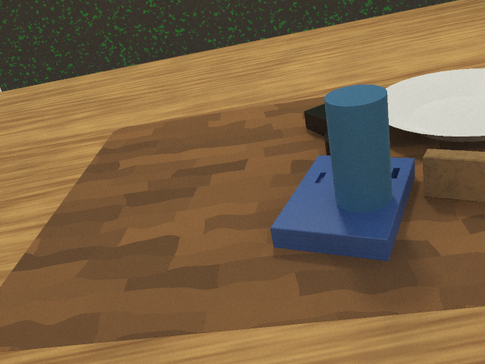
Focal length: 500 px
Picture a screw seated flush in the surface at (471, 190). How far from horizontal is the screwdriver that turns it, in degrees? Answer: 0 deg
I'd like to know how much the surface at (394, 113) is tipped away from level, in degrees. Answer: 24 deg
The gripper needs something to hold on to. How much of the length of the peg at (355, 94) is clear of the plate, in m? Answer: 0.07 m
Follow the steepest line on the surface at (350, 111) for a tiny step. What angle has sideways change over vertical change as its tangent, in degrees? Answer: 0 deg
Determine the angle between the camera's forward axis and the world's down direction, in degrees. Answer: 63 deg
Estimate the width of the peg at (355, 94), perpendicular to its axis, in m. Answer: 0.03 m
